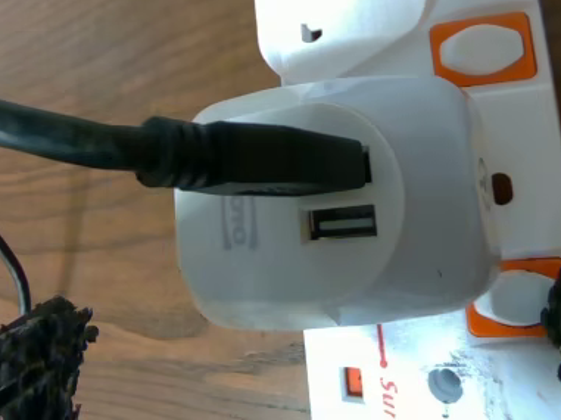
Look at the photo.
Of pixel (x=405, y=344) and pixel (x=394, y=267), pixel (x=405, y=344) is lower.
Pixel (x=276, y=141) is 8 cm above the tabletop.
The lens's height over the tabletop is 14 cm.
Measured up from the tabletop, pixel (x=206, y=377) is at 0 cm.
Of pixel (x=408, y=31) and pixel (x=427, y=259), pixel (x=427, y=259) is higher.
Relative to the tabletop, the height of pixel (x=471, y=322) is 3 cm.
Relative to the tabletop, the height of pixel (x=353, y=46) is 3 cm.
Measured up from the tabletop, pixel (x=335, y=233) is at 6 cm.
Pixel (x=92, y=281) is 0 cm above the tabletop.
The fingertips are 5 cm off the tabletop.
